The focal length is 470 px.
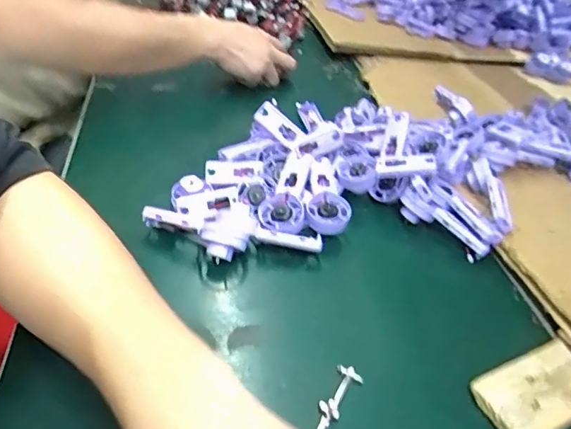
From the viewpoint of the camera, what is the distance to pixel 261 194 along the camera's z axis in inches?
17.25

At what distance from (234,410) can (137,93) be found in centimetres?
51.3

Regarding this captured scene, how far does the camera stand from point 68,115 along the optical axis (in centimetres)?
73.5

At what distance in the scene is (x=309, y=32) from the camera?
2.903ft

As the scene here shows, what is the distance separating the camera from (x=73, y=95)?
0.711 meters

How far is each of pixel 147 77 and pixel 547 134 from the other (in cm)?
52.4

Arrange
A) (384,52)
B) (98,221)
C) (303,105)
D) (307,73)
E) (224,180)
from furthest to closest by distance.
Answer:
(384,52)
(307,73)
(303,105)
(224,180)
(98,221)

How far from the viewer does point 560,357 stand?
0.343 m

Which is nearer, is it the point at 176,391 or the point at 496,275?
the point at 176,391

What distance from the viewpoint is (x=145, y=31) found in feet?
1.723

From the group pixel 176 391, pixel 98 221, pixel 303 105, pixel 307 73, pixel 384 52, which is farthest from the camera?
pixel 384 52

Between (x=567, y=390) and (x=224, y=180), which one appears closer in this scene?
(x=567, y=390)

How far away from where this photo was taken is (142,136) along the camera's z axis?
528 mm

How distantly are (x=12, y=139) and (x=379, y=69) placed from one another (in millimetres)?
615

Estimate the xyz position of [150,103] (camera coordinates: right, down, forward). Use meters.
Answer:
(-0.177, -0.146, 0.617)

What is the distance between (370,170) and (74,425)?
12.88 inches

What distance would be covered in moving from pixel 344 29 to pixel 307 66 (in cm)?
22.3

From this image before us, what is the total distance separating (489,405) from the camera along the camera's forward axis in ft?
1.018

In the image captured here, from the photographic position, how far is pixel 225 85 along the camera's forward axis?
2.286 ft

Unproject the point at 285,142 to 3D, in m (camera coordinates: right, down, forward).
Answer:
(0.000, -0.076, 0.500)

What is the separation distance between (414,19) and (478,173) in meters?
0.523

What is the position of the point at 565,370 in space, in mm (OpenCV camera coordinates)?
(198, 110, 333)
